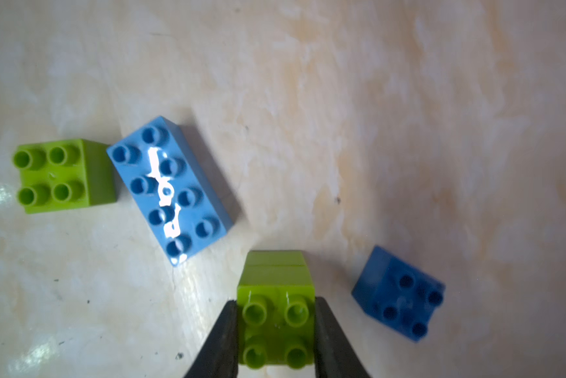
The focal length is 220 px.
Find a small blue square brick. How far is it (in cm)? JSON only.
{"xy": [398, 295], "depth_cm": 11.0}
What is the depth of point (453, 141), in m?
0.129
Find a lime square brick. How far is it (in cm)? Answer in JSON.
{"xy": [66, 171], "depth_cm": 10.5}
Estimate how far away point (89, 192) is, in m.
0.107
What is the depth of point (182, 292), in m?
0.127
